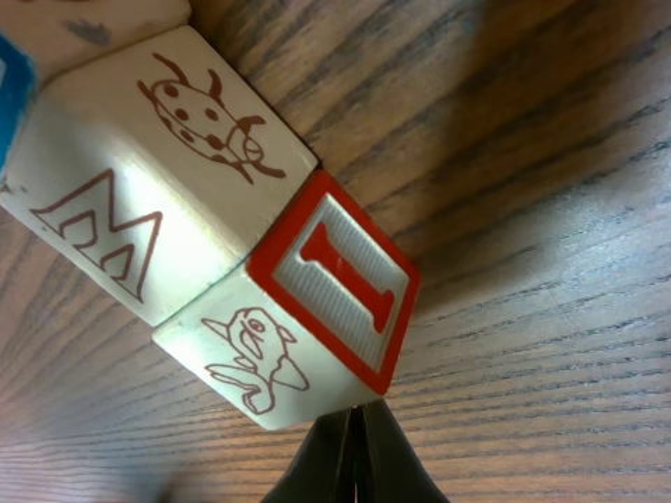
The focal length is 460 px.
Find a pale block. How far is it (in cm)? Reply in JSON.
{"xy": [160, 166], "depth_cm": 6.1}
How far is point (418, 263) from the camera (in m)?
0.09
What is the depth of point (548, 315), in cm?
8.7
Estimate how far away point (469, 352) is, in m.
0.10
